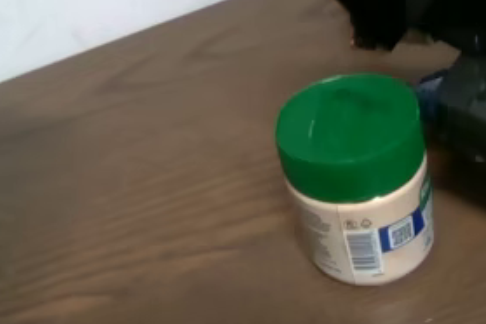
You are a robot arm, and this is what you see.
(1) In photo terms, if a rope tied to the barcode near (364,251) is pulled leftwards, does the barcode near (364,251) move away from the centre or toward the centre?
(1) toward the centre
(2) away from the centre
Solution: 1
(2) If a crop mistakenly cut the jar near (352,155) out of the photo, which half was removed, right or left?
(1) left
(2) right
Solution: 2
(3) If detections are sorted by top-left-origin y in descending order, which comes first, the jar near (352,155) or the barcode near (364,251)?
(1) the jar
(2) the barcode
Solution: 2
